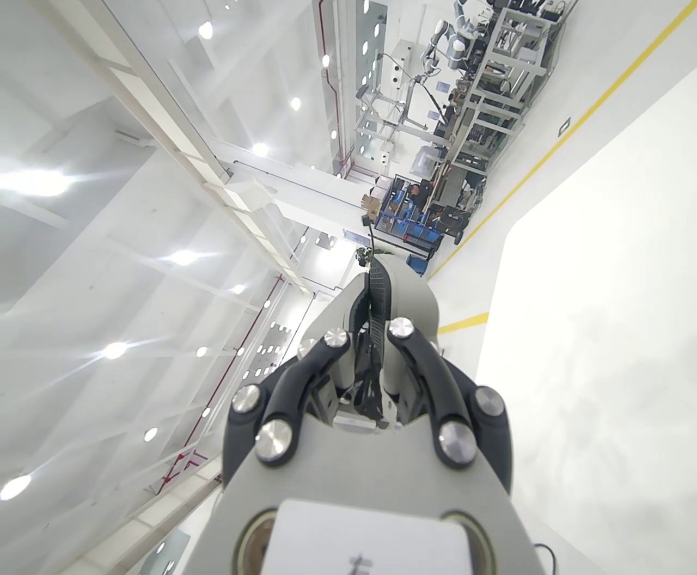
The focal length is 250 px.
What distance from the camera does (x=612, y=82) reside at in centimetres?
173.9

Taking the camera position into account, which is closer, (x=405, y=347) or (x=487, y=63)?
(x=405, y=347)

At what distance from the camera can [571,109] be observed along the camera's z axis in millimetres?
2140

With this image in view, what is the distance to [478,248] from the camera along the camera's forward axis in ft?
9.74

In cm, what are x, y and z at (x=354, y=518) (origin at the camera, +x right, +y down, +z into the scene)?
(-0.3, 4.8, 4.7)

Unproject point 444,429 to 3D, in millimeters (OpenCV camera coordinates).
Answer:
(19, 40, 60)

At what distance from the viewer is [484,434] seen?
0.212 ft

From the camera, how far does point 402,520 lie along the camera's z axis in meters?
0.05

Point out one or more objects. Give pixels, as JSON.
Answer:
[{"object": "zip tie", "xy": [366, 221]}]

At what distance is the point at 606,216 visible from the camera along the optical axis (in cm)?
38.2

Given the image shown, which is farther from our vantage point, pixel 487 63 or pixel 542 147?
pixel 487 63

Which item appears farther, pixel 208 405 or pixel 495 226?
pixel 208 405

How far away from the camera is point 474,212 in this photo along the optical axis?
3.74 metres

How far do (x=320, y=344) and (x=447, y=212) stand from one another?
4.17m

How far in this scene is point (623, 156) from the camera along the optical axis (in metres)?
0.40

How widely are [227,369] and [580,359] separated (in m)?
7.68

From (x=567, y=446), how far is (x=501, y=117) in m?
4.20

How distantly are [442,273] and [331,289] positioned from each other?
12.055ft
